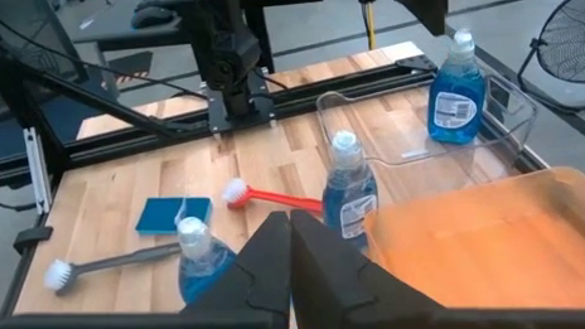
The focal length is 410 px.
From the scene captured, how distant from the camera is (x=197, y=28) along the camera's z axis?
1.053 m

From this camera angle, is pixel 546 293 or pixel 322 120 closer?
pixel 546 293

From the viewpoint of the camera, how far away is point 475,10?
299.8 cm

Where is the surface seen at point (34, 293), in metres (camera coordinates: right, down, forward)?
(-0.361, 0.180, 0.539)

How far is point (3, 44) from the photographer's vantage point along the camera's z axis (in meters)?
0.587

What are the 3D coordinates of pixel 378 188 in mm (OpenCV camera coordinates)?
(123, 34, 612)

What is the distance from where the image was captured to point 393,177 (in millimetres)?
627

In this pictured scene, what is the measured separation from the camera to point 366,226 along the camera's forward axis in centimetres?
49.4

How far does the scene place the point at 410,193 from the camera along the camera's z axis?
1.957ft

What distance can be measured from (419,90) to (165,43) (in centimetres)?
69.9

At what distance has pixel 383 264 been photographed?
20.07 inches

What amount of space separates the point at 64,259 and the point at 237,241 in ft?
0.870

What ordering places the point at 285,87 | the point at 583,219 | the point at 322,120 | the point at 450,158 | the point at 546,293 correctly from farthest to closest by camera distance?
the point at 285,87, the point at 322,120, the point at 450,158, the point at 583,219, the point at 546,293

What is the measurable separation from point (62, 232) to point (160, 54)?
2.798 meters

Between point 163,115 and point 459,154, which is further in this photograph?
point 163,115

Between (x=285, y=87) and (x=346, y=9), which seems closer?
(x=285, y=87)

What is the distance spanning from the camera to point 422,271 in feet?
1.637

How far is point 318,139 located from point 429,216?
263 millimetres

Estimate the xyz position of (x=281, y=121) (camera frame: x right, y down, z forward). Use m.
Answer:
(-0.022, -0.081, 0.776)

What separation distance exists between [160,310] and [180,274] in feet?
0.440

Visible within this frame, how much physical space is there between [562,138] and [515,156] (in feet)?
5.006

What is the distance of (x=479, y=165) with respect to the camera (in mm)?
619

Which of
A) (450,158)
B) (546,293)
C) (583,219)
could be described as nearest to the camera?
(546,293)
